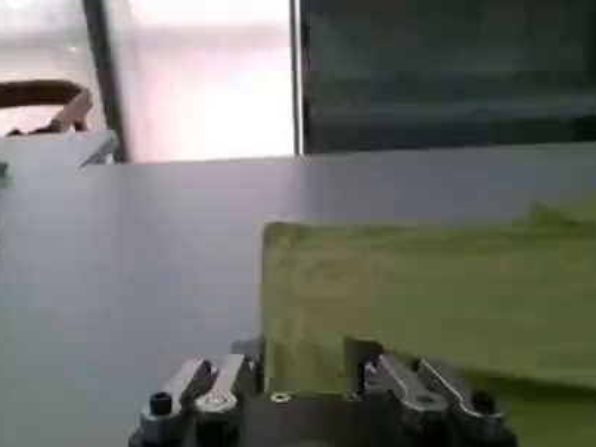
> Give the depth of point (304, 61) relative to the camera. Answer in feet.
3.6
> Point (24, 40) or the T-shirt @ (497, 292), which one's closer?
T-shirt @ (497, 292)
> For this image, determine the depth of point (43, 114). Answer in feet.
5.9
